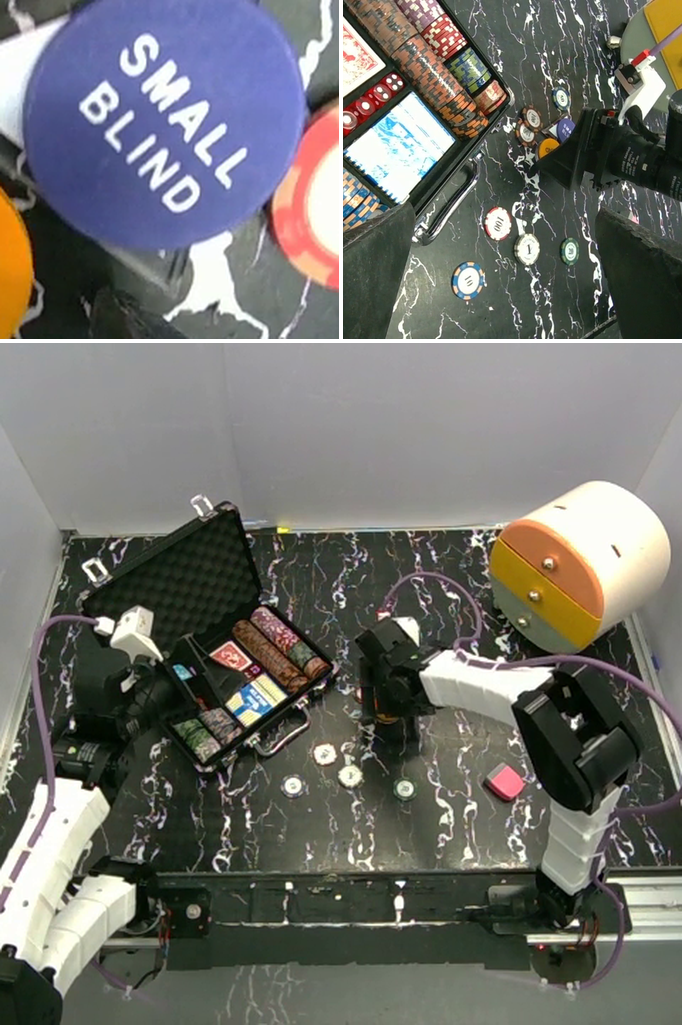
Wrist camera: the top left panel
What distance separates the purple SMALL BLIND button at (164, 116) from the camera? 0.130 m.
Farther one, the point at (238, 114) or the point at (202, 275)? The point at (202, 275).
Which is at less depth: the point at (166, 281) or the point at (119, 303)? The point at (119, 303).
How far away does the point at (312, 93) sit from the point where this was shot? 0.147 m.
Tell me if the point at (295, 19) is beyond 0.2 m from the camera. Answer yes or no. No.
